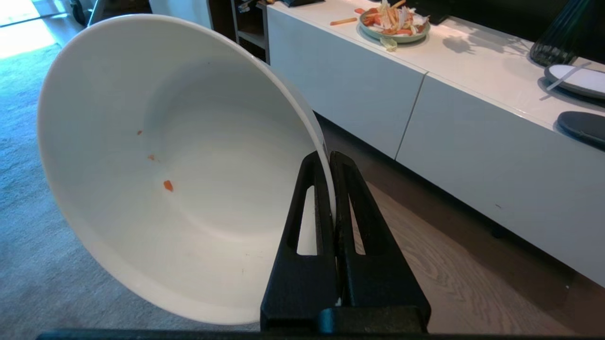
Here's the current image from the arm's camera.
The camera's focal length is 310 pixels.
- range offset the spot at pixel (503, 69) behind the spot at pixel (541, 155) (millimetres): 112
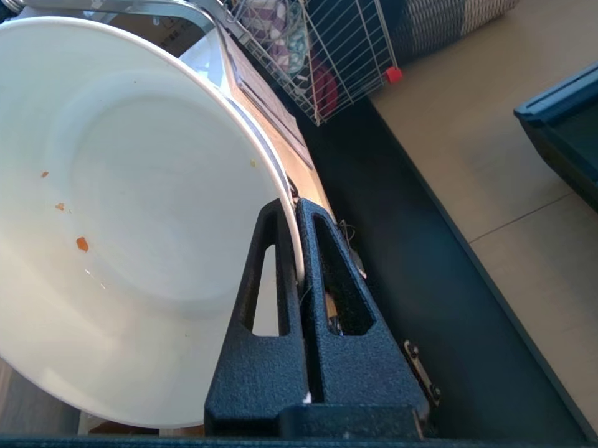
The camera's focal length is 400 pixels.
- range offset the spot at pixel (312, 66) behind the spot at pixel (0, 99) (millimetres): 793
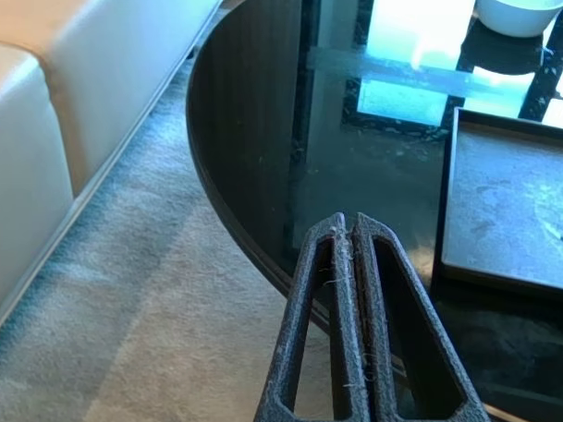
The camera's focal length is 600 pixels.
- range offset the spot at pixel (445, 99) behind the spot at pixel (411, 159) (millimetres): 94
